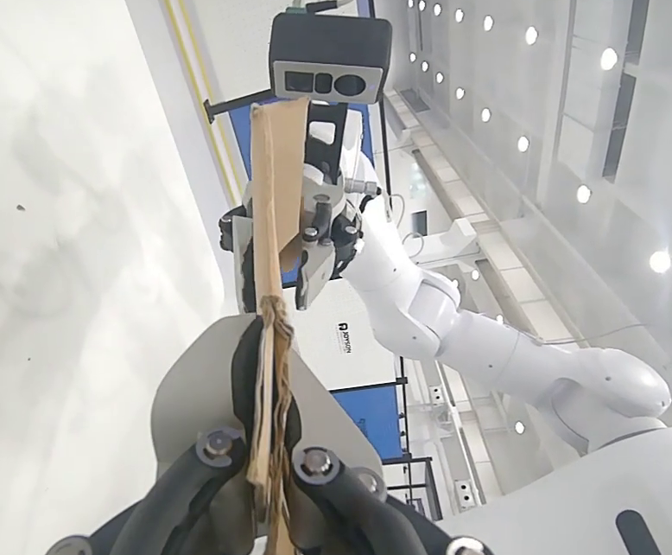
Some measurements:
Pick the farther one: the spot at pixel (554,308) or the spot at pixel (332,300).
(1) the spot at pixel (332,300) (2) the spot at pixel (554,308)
(2)
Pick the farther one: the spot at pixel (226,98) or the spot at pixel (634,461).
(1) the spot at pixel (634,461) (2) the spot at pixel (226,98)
(2)
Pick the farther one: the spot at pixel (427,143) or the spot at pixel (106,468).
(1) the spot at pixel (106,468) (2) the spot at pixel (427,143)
(2)
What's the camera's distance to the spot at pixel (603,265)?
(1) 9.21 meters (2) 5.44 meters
(2)
